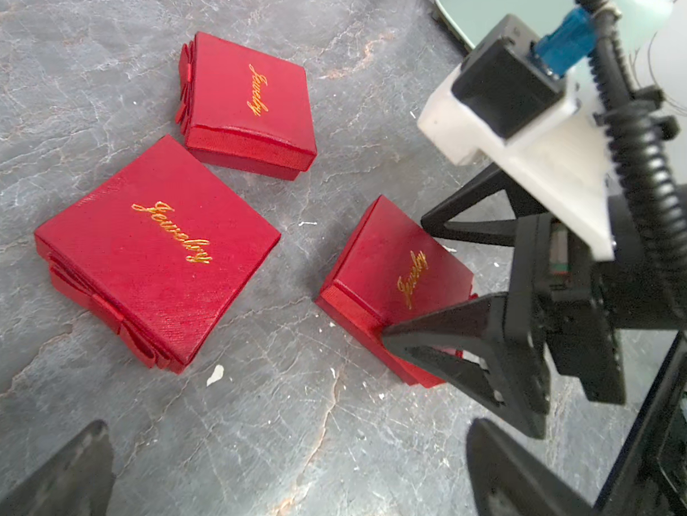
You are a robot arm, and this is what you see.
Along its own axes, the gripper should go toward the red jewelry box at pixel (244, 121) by 0.03m to the left and 0.03m up.
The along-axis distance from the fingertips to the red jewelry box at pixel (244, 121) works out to 0.18m.
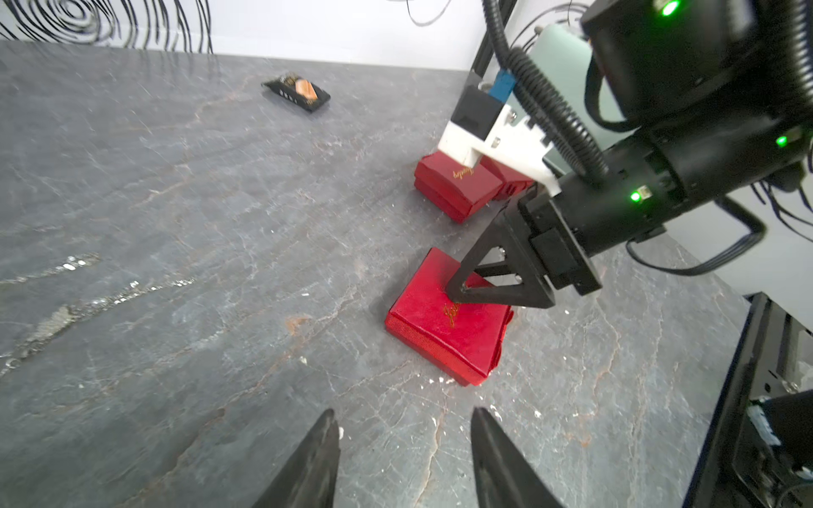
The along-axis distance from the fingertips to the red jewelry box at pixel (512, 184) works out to 0.33m.
